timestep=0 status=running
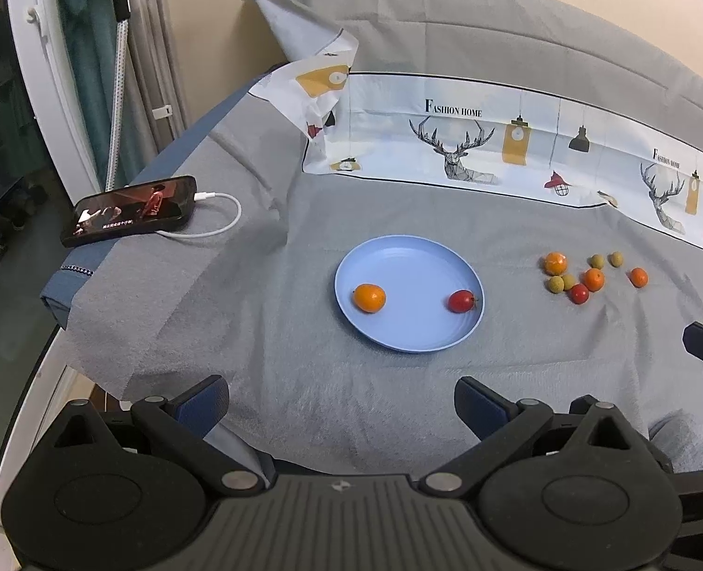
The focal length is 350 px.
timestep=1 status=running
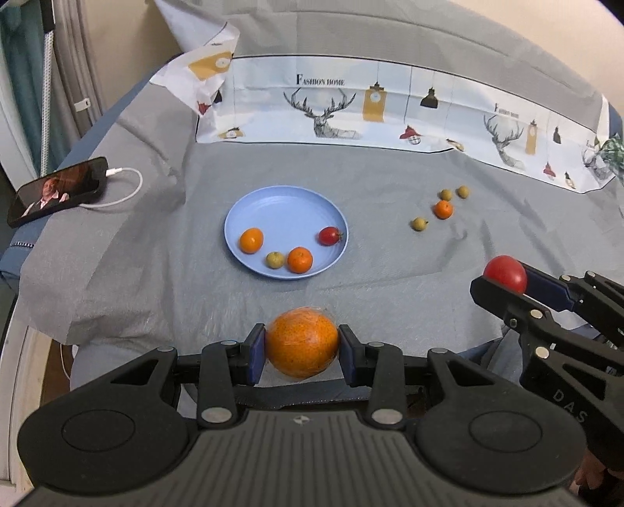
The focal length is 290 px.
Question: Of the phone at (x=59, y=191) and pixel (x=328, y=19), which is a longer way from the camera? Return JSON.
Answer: {"result": "pixel (x=328, y=19)"}

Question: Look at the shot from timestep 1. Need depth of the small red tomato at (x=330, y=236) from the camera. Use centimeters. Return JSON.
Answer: {"result_cm": 43.4}

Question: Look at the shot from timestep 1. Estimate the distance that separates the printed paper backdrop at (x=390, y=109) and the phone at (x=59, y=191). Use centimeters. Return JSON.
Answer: {"result_cm": 75.7}

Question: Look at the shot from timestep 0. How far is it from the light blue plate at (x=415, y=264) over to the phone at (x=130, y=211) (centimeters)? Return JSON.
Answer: {"result_cm": 35.9}

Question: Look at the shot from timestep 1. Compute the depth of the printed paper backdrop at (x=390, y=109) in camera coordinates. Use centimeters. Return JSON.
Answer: {"result_cm": 68.3}

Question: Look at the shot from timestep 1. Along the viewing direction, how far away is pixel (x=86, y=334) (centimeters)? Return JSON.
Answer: {"result_cm": 22.5}

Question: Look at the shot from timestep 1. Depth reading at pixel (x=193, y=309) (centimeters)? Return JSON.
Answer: {"result_cm": 36.3}

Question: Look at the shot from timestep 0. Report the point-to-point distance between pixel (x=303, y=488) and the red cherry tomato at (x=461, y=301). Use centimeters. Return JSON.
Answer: {"result_cm": 38.4}

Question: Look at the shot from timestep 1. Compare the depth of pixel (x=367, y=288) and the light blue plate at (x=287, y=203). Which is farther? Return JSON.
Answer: {"result": "light blue plate at (x=287, y=203)"}

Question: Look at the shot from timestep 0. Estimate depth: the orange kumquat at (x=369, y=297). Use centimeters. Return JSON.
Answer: {"result_cm": 40.5}

